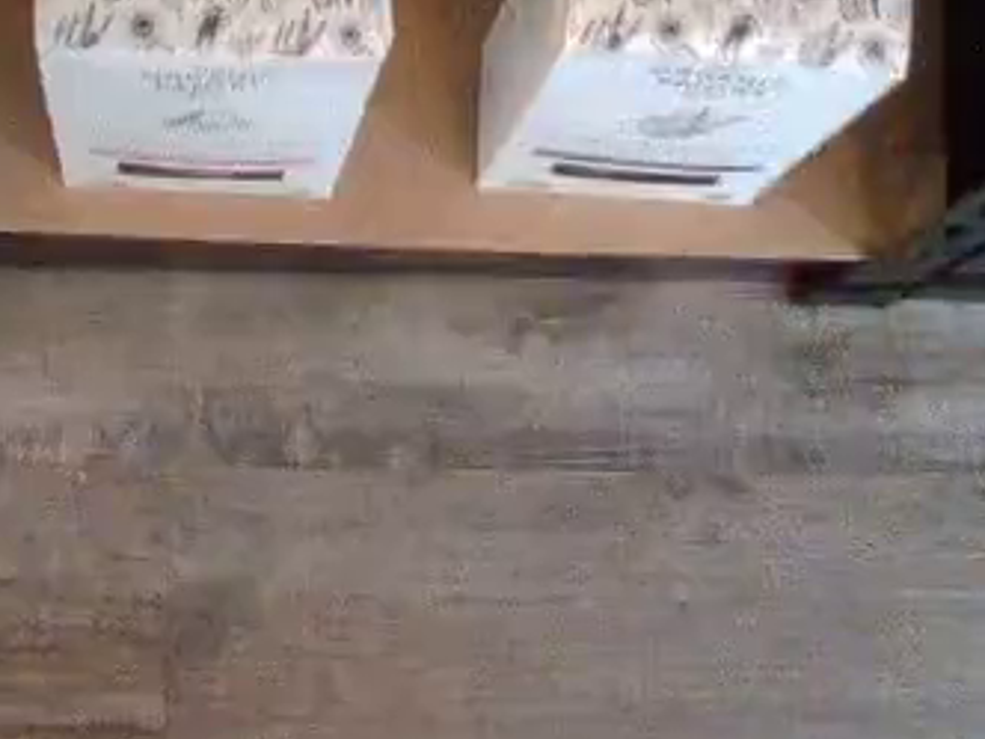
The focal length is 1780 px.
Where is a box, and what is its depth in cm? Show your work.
Location: (212, 1)
Edges: (37, 26), (390, 35)
Apparent span = sqrt((390 - 37)^2 + (35 - 26)^2) = 353 px
Real span: about 12.1 cm
Depth = focal length * real span / apparent span = 1780 * 12.1 / 353 = 61.0 cm
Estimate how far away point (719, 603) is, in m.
0.86
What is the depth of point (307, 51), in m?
0.61
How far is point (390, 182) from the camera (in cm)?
79.9
